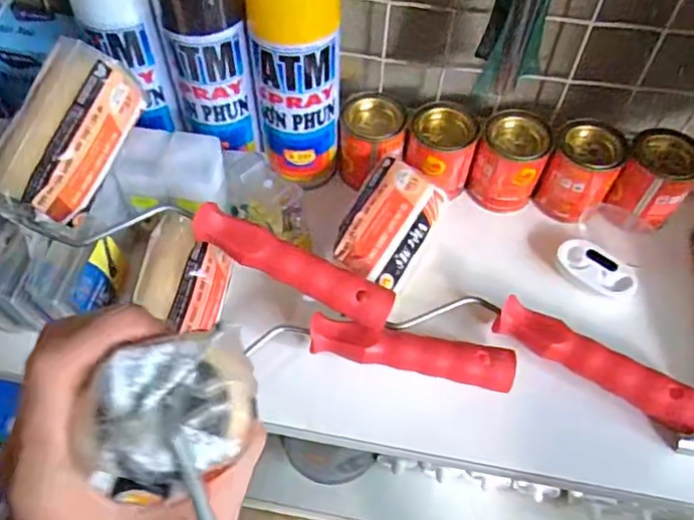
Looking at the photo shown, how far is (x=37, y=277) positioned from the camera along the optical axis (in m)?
0.395

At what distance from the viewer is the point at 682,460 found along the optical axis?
0.397 metres

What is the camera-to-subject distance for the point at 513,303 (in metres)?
0.421

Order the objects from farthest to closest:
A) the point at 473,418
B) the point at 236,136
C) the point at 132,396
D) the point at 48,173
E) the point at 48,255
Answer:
1. the point at 236,136
2. the point at 473,418
3. the point at 48,255
4. the point at 48,173
5. the point at 132,396

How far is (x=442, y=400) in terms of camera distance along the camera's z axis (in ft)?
1.465

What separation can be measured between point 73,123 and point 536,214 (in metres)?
0.372

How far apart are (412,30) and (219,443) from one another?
1.454 ft

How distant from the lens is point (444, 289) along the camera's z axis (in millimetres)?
479

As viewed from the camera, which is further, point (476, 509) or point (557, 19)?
point (476, 509)

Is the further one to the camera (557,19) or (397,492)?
(397,492)

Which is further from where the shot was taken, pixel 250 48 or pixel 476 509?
pixel 476 509

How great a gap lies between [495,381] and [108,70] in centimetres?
33.0

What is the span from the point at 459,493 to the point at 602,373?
0.993ft

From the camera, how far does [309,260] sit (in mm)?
398

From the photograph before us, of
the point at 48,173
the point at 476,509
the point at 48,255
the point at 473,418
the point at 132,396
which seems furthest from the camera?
the point at 476,509

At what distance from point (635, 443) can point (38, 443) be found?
0.374m

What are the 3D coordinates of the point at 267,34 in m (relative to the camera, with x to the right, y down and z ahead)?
(-0.054, -0.154, 0.399)

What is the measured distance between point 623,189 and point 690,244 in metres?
0.077

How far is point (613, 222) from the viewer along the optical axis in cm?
49.9

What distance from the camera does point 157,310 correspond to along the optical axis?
1.286 ft

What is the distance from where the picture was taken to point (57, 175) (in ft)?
1.175

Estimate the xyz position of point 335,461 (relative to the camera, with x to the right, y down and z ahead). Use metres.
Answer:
(-0.012, 0.220, 0.641)

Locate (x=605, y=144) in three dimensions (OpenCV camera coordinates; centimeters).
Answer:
(20.7, -9.3, 47.8)
